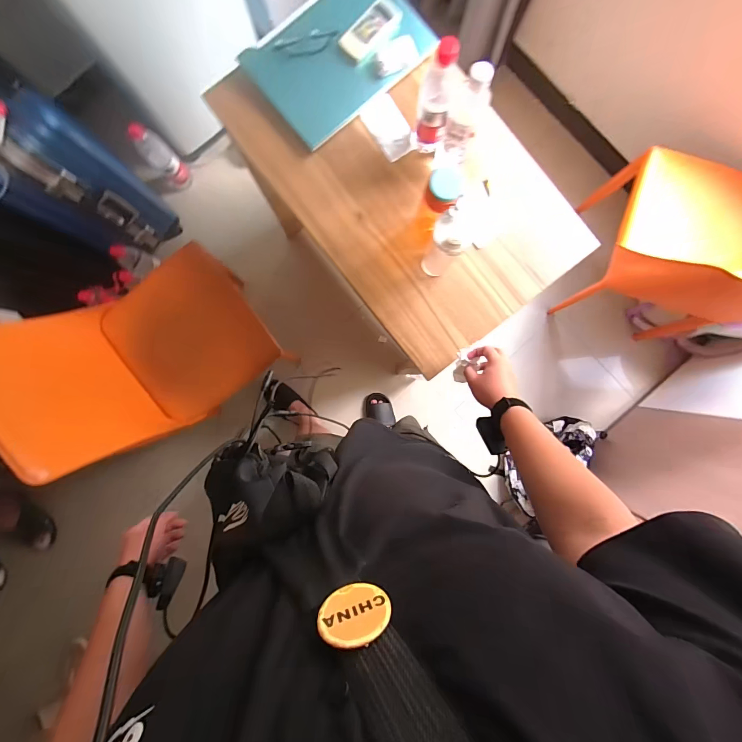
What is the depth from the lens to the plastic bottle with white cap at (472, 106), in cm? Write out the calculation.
Edges: (490, 62), (448, 156)
Physical span across the line of sight ≈ 19.1 cm
Span in pixels = √((490 − 448)² + (156 − 62)²) = 103 px
Focal length ≈ 350 px
Distance from the camera = focal length × physical span ÷ span in pixels = 350 × 19.1 ÷ 103 = 64.9 cm
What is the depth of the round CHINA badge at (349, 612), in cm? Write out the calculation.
Edges: (316, 616), (391, 616)
Physical span across the line of sight ≈ 4.4 cm
Span in pixels = 391 − 316 = 75 px
Distance from the camera = focal length × physical span ÷ span in pixels = 350 × 4.4 ÷ 75 = 20.5 cm
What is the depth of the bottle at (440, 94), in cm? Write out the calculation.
Edges: (448, 35), (423, 153)
Physical span across the line of sight ≈ 22.4 cm
Span in pixels = √((448 − 423)² + (153 − 35)²) = 121 px
Distance from the camera = focal length × physical span ÷ span in pixels = 350 × 22.4 ÷ 121 = 64.8 cm
